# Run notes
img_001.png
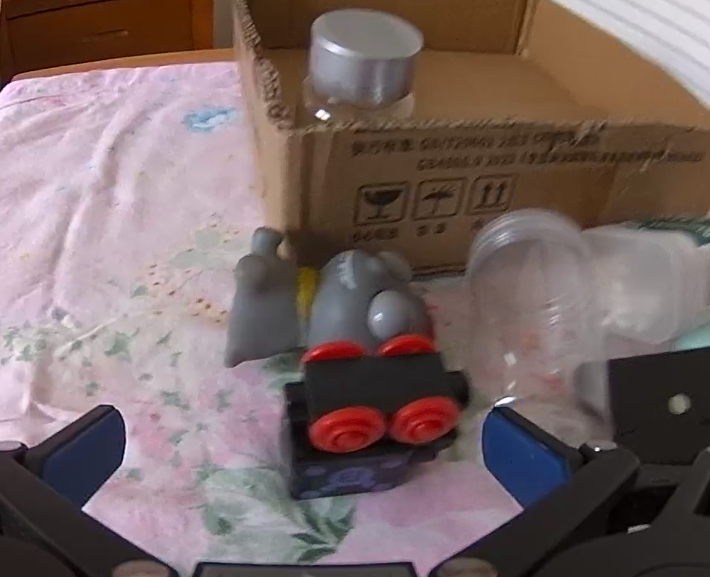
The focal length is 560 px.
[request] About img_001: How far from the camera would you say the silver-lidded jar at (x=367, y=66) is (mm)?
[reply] 175
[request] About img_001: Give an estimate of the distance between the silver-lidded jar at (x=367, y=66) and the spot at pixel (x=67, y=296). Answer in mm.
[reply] 153
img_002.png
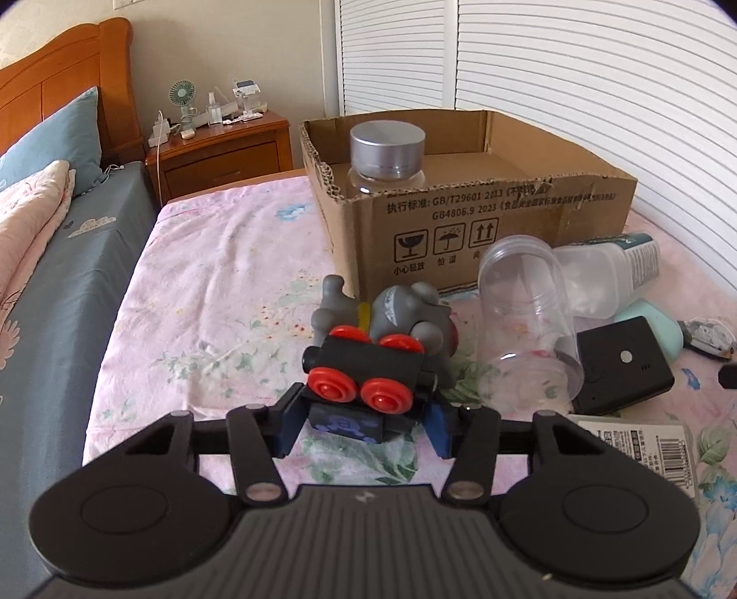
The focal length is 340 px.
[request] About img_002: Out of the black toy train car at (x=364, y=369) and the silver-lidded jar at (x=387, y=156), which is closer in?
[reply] black toy train car
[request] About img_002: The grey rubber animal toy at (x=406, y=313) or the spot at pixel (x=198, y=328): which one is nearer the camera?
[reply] grey rubber animal toy at (x=406, y=313)
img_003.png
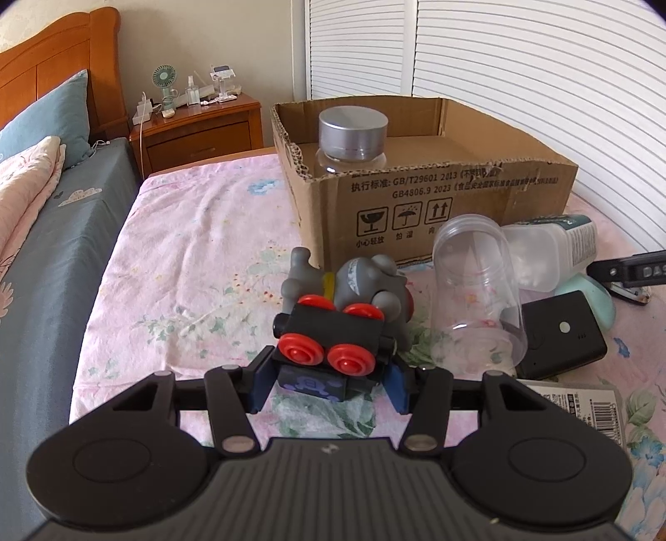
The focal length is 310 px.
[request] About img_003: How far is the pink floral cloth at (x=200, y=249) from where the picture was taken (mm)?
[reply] 240
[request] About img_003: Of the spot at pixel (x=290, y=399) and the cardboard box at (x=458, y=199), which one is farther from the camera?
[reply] cardboard box at (x=458, y=199)
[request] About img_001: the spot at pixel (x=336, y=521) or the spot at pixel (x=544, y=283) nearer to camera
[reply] spot at pixel (x=336, y=521)
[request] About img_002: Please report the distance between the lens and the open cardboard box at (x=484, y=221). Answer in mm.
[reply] 191
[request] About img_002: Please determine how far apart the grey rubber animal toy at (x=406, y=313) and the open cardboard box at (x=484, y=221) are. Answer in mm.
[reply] 83
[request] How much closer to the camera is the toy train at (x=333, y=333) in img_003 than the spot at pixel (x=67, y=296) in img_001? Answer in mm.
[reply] 91
